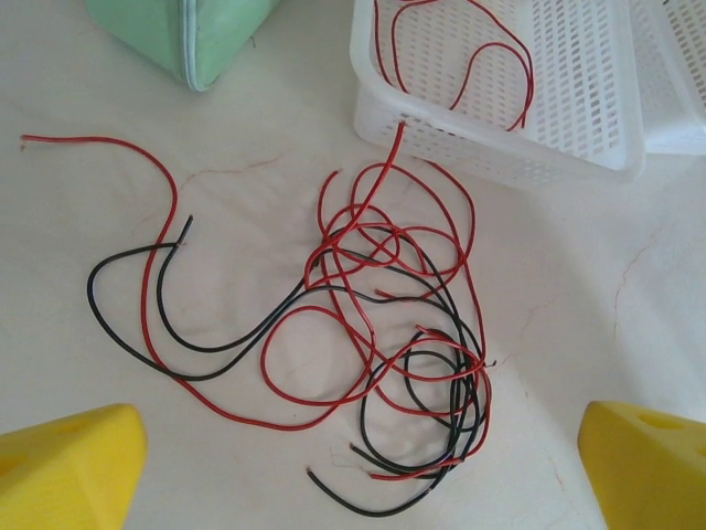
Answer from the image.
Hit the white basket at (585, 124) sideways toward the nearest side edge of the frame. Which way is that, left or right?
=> Right.
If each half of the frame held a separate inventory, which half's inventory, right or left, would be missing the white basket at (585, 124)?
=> Left.
